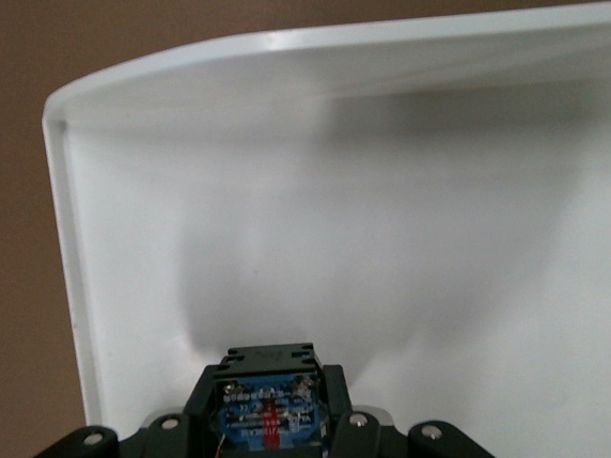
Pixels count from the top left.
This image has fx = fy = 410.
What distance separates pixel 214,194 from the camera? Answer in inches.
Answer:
9.1 in.
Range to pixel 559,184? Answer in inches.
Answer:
9.4 in.
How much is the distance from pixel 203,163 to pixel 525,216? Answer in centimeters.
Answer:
18.8 cm.
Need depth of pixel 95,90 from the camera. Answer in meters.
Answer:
0.133 m.
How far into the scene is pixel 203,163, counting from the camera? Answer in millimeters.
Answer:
227 mm.
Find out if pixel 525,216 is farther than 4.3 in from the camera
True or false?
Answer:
True.
